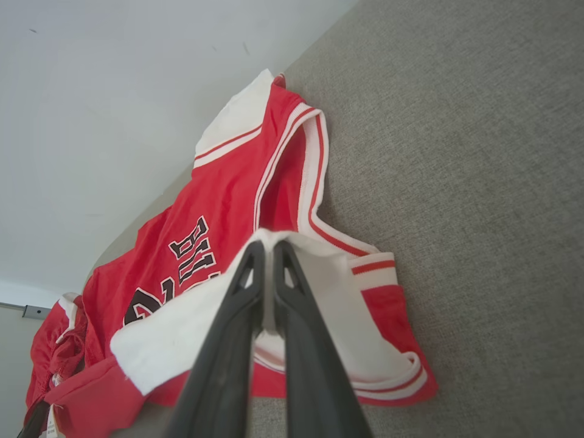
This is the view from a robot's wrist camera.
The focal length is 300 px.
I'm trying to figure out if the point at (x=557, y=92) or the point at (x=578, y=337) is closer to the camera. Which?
point at (x=578, y=337)
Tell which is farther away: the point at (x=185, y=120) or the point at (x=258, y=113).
point at (x=185, y=120)
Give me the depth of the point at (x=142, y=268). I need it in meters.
0.336
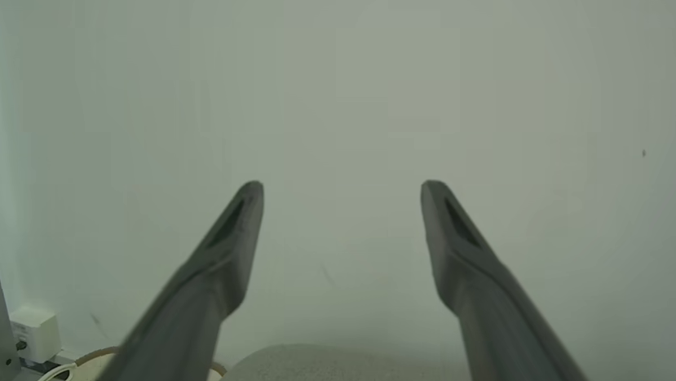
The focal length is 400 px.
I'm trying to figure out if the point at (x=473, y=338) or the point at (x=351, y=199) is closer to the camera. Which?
point at (x=473, y=338)
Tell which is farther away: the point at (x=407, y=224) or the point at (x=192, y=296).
point at (x=407, y=224)
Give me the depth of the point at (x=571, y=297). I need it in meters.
0.500
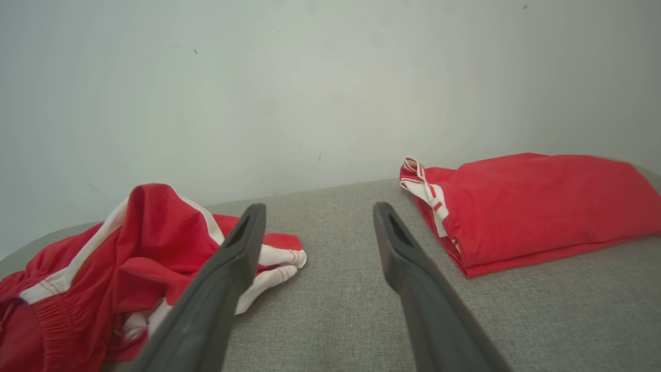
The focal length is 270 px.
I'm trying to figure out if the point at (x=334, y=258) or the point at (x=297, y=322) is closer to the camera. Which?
point at (x=297, y=322)
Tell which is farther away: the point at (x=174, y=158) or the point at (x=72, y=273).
point at (x=174, y=158)
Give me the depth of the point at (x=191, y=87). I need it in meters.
0.503
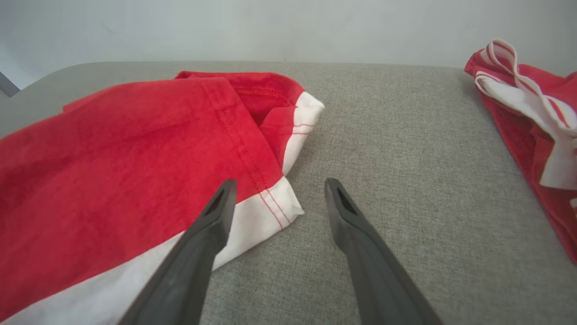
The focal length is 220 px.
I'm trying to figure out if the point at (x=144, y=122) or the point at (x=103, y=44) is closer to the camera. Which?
point at (x=144, y=122)
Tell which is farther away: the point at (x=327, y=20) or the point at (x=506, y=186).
point at (x=327, y=20)
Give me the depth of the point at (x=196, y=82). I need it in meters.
0.148
